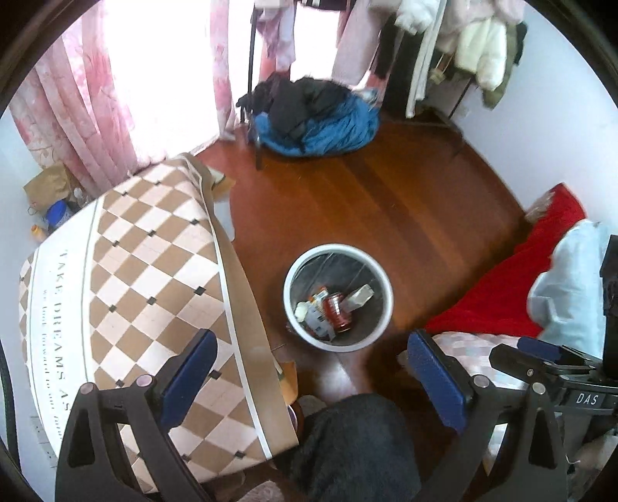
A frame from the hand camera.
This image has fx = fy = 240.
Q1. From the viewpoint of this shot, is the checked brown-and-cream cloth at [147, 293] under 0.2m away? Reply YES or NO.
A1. NO

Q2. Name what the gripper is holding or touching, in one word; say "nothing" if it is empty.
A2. Nothing

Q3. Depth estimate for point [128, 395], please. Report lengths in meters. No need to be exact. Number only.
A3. 0.06

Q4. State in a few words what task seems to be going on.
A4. Putting trash in a bin

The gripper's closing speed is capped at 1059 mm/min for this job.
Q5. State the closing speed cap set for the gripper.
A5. The gripper's closing speed is capped at 1059 mm/min.

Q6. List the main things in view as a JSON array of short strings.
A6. ["round white bin", "red can", "checkered table covering", "pink curtains", "hanging clothes", "pile of dark and blue fabric", "red cushion", "light blue fabric", "brown paper bag", "wooden floor", "gripper fingers"]

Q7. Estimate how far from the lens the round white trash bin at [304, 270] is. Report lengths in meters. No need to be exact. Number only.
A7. 0.55

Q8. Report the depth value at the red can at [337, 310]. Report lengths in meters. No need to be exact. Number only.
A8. 0.65

